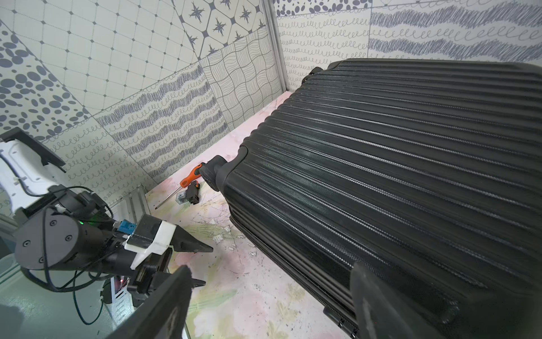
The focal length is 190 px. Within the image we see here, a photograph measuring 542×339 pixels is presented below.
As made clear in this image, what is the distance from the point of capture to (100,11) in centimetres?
47.3

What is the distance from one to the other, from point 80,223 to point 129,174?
0.477 metres

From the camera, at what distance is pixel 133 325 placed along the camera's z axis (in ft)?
0.200

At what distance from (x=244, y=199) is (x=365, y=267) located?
15.5cm

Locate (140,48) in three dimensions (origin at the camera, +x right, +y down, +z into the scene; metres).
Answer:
(-0.370, -0.317, 0.549)

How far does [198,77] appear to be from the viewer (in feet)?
2.215

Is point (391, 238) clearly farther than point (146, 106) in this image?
No

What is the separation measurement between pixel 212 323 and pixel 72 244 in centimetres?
26.0

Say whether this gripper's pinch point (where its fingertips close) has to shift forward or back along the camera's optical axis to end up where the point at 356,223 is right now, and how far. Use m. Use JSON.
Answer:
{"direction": "forward", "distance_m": 0.075}

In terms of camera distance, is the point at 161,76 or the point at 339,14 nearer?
the point at 339,14

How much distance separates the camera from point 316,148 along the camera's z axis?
0.801 ft

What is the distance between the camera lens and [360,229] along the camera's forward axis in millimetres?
165

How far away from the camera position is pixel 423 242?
14.7 centimetres

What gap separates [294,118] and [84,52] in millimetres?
579

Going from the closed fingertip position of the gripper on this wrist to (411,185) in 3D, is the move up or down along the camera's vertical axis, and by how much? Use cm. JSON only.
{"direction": "up", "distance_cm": 3.4}

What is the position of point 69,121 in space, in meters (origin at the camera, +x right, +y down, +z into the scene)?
(-0.546, -0.112, 0.519)

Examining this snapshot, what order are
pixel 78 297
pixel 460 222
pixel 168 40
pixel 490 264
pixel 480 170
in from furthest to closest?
1. pixel 168 40
2. pixel 78 297
3. pixel 480 170
4. pixel 460 222
5. pixel 490 264

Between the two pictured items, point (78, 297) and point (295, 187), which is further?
point (78, 297)

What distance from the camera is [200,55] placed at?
652 millimetres

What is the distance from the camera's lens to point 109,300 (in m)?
0.437

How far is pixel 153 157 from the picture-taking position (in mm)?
690

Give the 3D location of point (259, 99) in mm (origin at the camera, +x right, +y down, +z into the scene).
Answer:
(-41, -281, 870)

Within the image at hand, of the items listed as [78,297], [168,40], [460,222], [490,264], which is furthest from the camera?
[168,40]

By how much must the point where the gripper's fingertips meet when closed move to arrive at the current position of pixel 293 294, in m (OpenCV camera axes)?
(0.046, 0.171, 0.256)

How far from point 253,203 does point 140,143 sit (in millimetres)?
610

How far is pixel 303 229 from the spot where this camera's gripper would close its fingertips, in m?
0.091

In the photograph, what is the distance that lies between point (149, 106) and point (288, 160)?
58.8 cm
